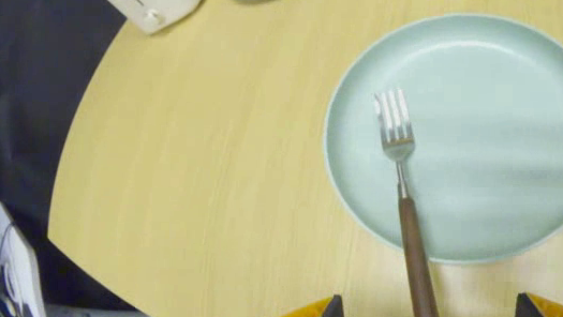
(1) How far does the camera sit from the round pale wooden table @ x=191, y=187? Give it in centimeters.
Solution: 35.1
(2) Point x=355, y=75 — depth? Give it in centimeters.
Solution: 26.7
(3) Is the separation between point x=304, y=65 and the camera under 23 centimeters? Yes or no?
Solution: No
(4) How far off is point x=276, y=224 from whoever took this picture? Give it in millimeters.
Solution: 285
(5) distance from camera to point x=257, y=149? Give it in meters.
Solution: 0.323
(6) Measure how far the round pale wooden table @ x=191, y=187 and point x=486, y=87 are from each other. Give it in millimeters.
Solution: 297
